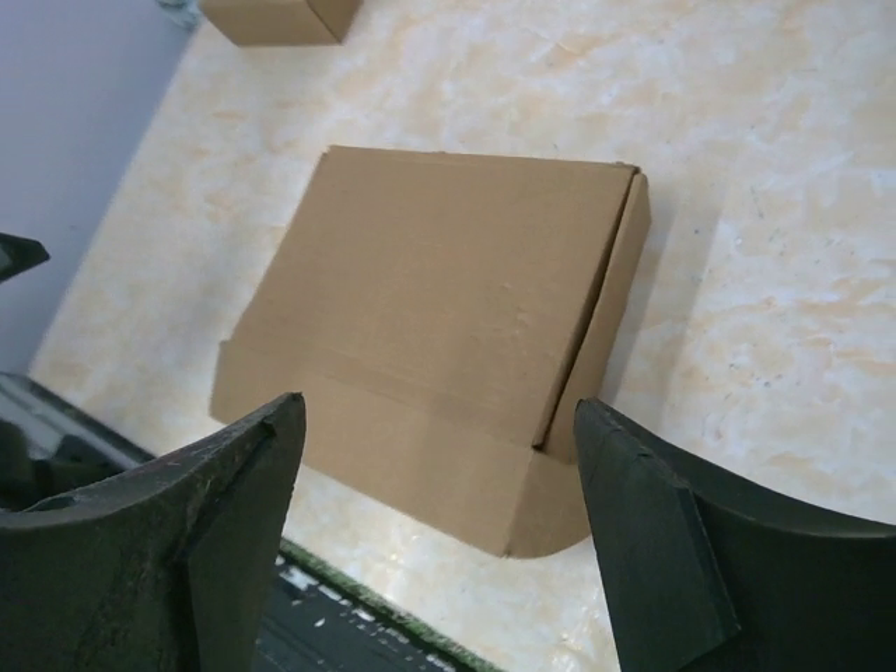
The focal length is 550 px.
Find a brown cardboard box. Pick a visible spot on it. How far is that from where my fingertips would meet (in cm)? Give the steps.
Where the fingertips would meet: pixel (434, 415), depth ≈ 14.9 cm
Brown cardboard box: pixel (440, 300), depth ≈ 35.4 cm
Ahead = object depth - fingertip depth = 35.4 - 14.9 = 20.5 cm
Right of the fingertips ≈ -0.1 cm
Down from the fingertips ≈ -4.6 cm
Straight-line distance = sqrt(ahead^2 + right^2 + down^2) = sqrt(20.5^2 + (-0.1)^2 + (-4.6)^2) = 21.0 cm
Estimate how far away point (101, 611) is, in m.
0.062
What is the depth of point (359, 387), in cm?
35.2
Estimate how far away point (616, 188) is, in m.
0.324
